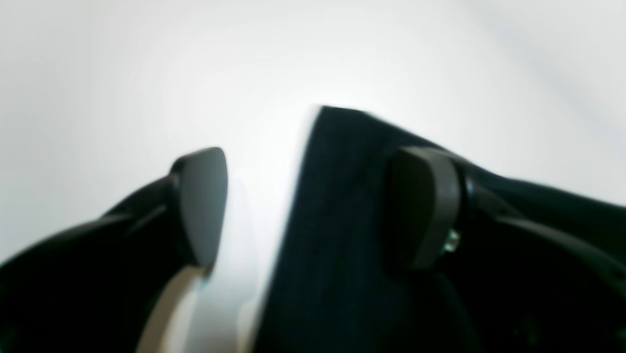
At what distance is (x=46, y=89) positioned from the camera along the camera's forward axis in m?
0.150

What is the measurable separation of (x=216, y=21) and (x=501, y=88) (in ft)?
0.547

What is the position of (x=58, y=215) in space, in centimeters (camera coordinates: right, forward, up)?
(-11.8, 13.0, -1.8)

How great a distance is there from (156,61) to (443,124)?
0.526 ft

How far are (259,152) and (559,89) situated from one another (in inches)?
6.75

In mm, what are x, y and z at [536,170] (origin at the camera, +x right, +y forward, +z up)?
(114, 145, 3)

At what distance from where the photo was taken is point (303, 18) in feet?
0.558

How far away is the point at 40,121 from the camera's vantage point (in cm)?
14.5

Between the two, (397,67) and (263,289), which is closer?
(263,289)

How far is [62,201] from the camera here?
133 mm

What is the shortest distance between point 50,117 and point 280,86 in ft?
0.393

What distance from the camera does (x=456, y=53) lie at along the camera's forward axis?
16.7cm

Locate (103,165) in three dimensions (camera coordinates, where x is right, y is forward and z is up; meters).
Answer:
(-0.103, 0.139, 0.005)

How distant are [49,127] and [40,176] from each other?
2.7cm

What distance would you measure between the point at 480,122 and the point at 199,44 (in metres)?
0.161

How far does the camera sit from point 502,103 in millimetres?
158

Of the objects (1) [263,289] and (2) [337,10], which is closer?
(1) [263,289]

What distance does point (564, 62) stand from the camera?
0.166m

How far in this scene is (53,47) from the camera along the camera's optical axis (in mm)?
158

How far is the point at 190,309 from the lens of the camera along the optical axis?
119 millimetres
